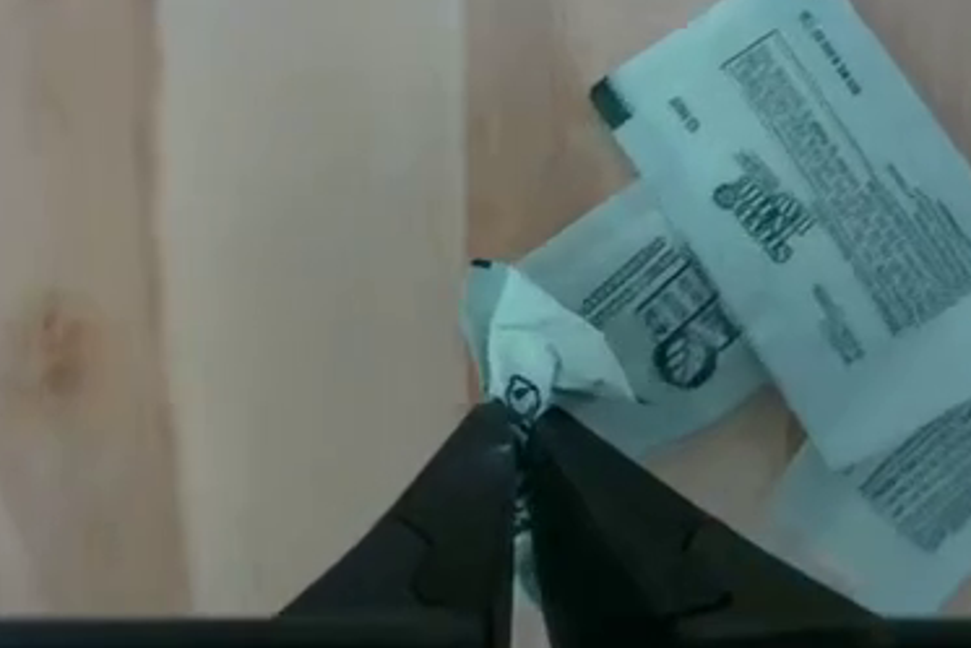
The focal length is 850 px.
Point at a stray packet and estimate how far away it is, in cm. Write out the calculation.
Pixel: (896, 303)
Endpoints: (706, 13), (965, 400)
Size in the image = sqrt((965 - 706)^2 + (400 - 13)^2) = 466 px
Physical size: about 6.2 cm
Depth = focal length * physical size / size in the image = 850 * 6.2 / 466 = 11.3 cm
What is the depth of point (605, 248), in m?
0.12
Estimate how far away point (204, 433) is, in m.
0.13
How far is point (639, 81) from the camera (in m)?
0.11
